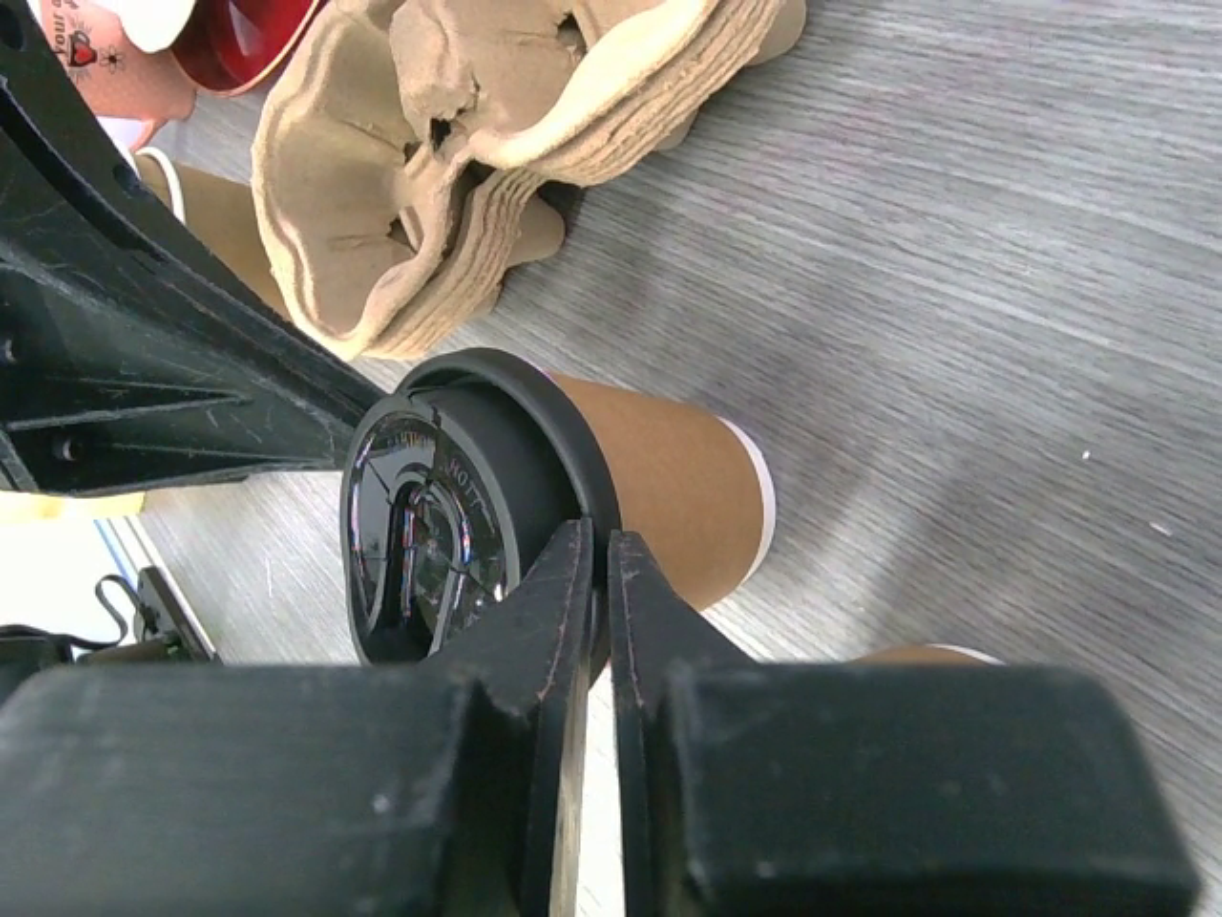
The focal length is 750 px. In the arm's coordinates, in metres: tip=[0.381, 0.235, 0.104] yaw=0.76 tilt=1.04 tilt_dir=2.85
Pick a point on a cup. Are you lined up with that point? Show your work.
Cup: at (489, 449)
Where the gripper would land if lowered straight down: (810, 513)
Gap right in the image ≈ -0.017 m
Gap up in the image ≈ 0.019 m
Image right, in the arm's axes = (cos(yaw), sin(yaw)) = (cos(0.76), sin(0.76)) = (0.725, 0.689)
Image up, in the arm's axes = (-sin(yaw), cos(yaw)) = (-0.689, 0.725)
Move = gap right * image right + gap up * image up = -0.017 * (0.725, 0.689) + 0.019 * (-0.689, 0.725) = (-0.025, 0.002) m
Target = tip + move = (0.381, 0.235) + (-0.025, 0.002) = (0.356, 0.237) m
Distance to move = sqrt((-0.025)^2 + 0.002^2) = 0.025 m
Lined up (within 0.02 m)? 0.025 >= 0.02, so no
